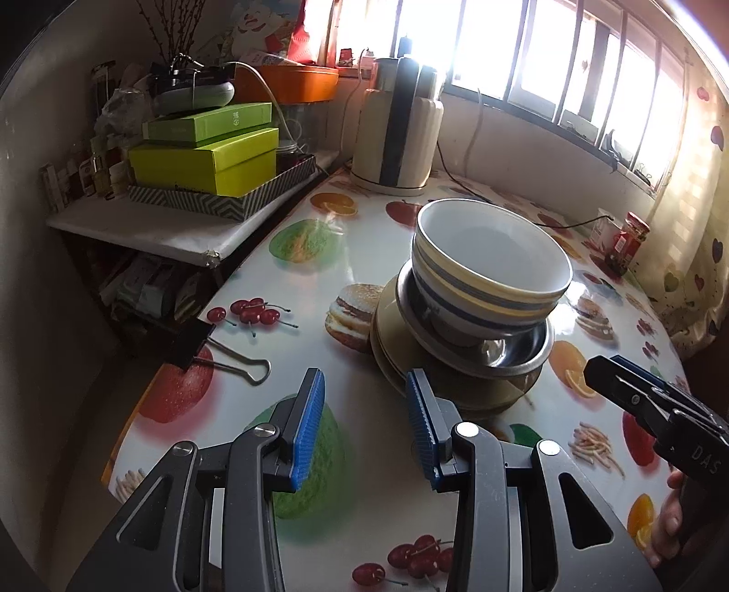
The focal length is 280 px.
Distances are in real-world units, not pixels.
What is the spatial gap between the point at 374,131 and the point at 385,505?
46.3 cm

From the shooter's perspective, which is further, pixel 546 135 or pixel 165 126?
pixel 546 135

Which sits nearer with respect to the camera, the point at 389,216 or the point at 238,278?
the point at 238,278

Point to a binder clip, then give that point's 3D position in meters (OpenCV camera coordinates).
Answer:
(214, 351), at (-0.121, 0.038, 0.205)

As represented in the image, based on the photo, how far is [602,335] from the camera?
273mm

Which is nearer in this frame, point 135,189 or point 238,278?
point 238,278

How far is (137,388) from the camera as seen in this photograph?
2.311ft

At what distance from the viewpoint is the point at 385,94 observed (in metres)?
0.334

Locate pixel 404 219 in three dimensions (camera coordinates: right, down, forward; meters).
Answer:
(0.061, -0.122, 0.386)

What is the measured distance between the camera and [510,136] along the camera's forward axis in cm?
50.5

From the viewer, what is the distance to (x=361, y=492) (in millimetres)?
147

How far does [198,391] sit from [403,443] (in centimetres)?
15.5

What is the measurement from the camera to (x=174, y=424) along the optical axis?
0.155 m

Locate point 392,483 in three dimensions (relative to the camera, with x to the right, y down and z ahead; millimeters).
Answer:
(19, 115, 153)

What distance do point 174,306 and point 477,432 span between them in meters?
0.668

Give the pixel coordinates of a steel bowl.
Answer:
(501, 355)

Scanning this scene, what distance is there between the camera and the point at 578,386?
21.5 cm

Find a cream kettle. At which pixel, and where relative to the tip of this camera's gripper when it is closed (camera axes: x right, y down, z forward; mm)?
(397, 132), offset (51, -287, 221)

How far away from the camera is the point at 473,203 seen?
196 millimetres

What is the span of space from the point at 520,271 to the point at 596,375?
0.313ft
